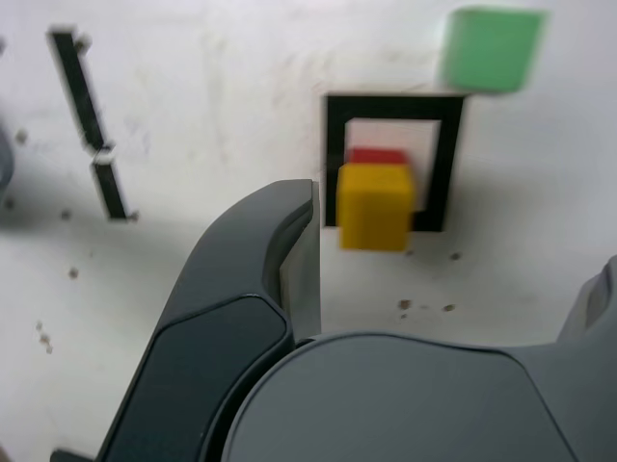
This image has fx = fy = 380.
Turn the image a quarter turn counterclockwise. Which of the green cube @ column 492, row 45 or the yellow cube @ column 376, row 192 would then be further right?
the yellow cube
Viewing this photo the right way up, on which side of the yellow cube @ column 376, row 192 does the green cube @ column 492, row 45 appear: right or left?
right
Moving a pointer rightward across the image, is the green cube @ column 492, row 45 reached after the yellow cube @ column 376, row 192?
yes
